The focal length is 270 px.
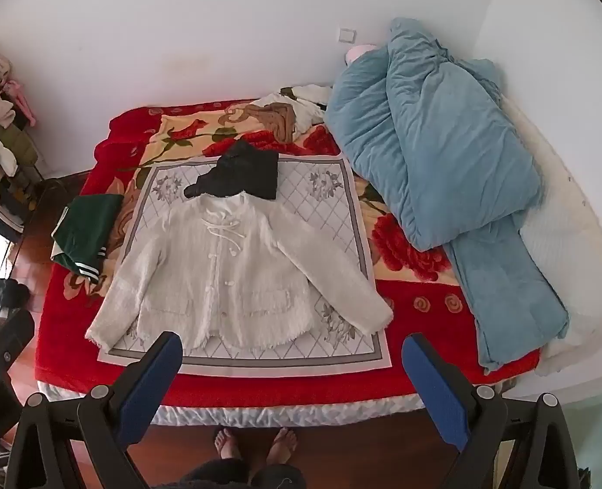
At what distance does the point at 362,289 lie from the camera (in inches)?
28.47

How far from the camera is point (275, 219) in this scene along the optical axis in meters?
0.82

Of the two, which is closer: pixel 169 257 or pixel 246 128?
pixel 169 257

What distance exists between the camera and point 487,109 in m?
0.66

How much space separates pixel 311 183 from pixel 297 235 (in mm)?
223

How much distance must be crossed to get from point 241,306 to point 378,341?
36.5cm

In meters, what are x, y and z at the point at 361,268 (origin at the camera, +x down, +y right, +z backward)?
(0.069, 0.175, -0.775)

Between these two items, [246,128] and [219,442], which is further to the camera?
[246,128]

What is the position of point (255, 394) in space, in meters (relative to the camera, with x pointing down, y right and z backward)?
(0.350, -0.104, -0.563)

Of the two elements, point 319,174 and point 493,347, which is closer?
point 493,347

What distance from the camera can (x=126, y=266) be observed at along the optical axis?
695 mm

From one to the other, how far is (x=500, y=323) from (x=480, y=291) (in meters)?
0.12

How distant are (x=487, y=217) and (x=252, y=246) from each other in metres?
0.71

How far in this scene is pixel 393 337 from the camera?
66.8 centimetres

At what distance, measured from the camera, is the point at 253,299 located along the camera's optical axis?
67.5 centimetres

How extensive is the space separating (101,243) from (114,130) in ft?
2.60

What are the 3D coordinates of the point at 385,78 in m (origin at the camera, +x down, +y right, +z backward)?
(-0.651, 0.337, -0.883)

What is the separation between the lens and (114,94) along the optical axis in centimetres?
106.0

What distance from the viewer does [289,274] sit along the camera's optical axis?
2.377 feet

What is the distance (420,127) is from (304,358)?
2.466 ft

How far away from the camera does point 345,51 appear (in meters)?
1.01
